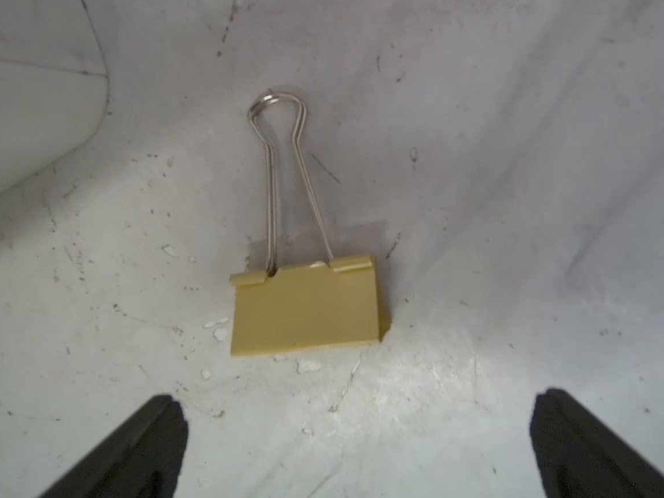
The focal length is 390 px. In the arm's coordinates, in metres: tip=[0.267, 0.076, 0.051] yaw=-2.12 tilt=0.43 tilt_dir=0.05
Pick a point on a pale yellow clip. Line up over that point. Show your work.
Pale yellow clip: at (312, 304)
Spot straight below the gripper: (384, 334)
Offset right in the image ≈ -0.022 m
Offset up in the image ≈ 0.013 m
Image right, in the arm's axes = (cos(yaw), sin(yaw)) = (cos(-2.12), sin(-2.12)) = (-0.522, -0.853)
Image up, in the arm's axes = (-sin(yaw), cos(yaw)) = (0.853, -0.522)
Move = offset right × image right + offset up × image up = -0.022 × (-0.522, -0.853) + 0.013 × (0.853, -0.522) = (0.023, 0.012) m
New position = tip + move = (0.267, 0.076) + (0.023, 0.012) = (0.290, 0.088) m
Distance to move = √(0.023² + 0.012²) = 0.026 m
Lined up before the move (within 0.02 m)? 0.026 ≥ 0.02, so no
